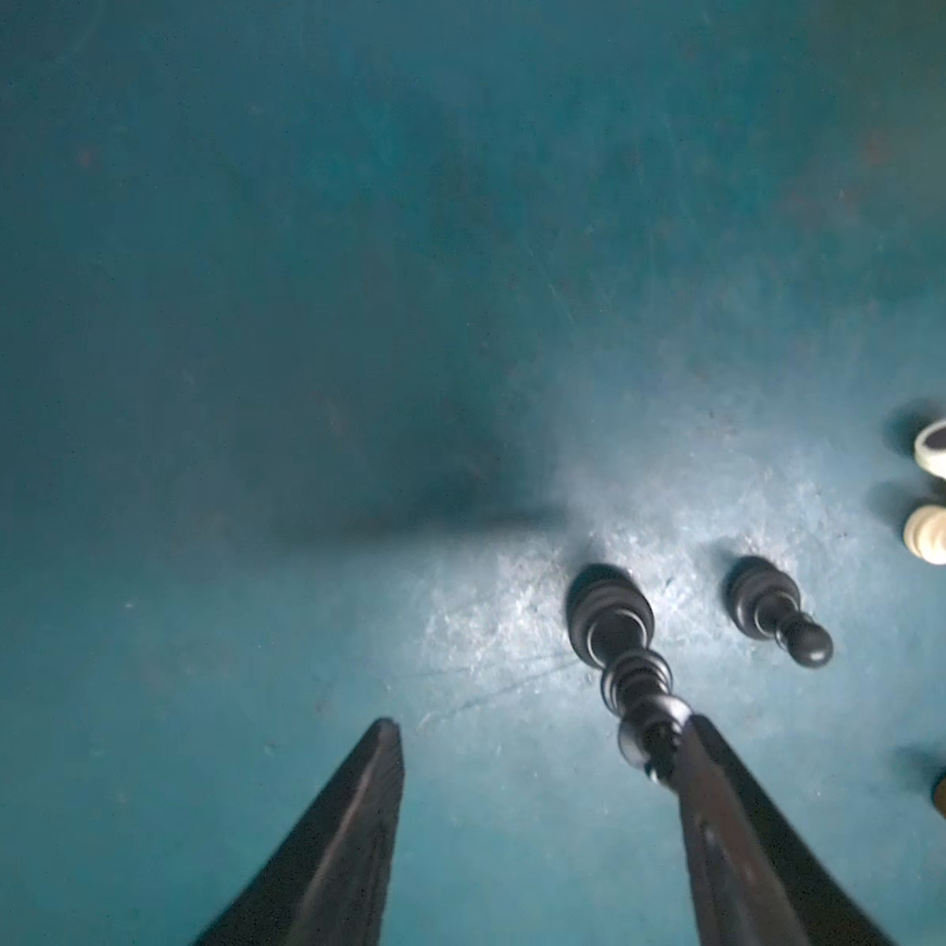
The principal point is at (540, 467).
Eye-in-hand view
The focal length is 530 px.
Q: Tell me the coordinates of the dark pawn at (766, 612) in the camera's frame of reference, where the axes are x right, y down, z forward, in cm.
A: 6.5, 4.0, 15.0
